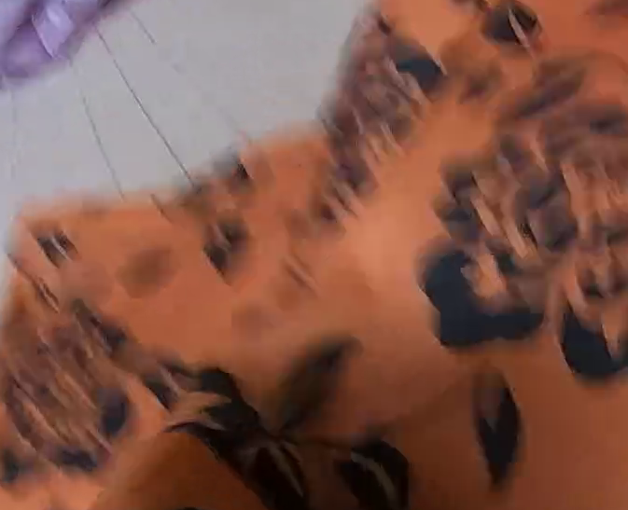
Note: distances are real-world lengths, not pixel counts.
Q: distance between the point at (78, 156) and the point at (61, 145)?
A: 3.2 centimetres
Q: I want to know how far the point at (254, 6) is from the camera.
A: 34.4 centimetres
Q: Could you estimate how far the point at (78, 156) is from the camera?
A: 30.6 centimetres
